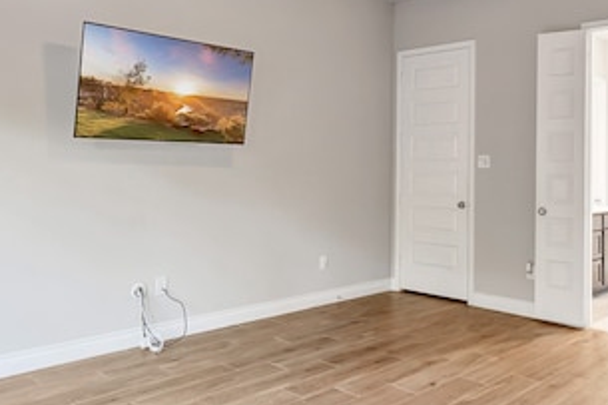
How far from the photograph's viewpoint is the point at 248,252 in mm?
4874

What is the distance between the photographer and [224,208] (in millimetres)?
4691

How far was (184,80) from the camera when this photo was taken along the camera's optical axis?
4111 mm

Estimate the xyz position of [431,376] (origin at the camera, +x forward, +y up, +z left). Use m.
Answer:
(3.68, -1.06, -0.80)

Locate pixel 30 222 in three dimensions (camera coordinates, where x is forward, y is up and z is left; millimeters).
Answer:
(3753, -104, 1656)

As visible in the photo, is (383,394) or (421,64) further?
(421,64)

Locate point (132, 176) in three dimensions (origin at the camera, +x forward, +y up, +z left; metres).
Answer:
(4.17, 0.20, 1.18)

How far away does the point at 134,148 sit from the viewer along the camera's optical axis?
13.7ft

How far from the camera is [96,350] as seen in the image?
410 centimetres

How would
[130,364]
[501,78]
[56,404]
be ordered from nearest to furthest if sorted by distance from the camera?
[56,404] < [130,364] < [501,78]

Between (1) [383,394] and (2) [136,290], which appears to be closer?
(1) [383,394]

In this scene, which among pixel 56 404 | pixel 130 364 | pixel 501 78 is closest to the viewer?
pixel 56 404

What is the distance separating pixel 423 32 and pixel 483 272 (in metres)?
2.43

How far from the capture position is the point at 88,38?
358 cm

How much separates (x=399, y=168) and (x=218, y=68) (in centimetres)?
247

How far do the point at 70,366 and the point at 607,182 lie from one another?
21.7 ft

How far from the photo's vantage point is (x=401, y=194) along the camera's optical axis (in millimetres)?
6011

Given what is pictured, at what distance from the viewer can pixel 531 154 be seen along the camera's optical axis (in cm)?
496

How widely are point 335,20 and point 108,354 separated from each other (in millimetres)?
3414

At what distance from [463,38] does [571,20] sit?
1.04 metres

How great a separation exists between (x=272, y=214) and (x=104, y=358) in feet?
5.51

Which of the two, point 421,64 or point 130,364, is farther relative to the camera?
point 421,64

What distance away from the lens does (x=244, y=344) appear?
14.2 feet
